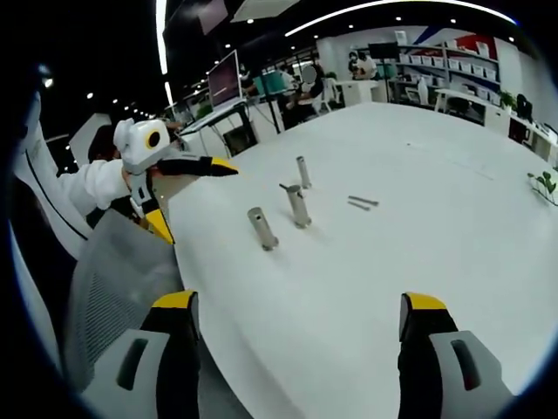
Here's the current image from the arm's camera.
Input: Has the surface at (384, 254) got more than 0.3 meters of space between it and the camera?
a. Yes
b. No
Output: b. No
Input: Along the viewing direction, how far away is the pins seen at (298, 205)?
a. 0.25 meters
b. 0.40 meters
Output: a. 0.25 meters
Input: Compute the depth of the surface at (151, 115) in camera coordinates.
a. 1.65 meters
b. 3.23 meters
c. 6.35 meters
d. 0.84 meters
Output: b. 3.23 meters
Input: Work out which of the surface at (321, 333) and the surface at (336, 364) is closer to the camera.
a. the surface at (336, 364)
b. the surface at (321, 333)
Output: a. the surface at (336, 364)
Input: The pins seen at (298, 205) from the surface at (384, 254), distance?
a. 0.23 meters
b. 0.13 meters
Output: b. 0.13 meters
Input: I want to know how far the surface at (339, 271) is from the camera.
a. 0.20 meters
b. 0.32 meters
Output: a. 0.20 meters
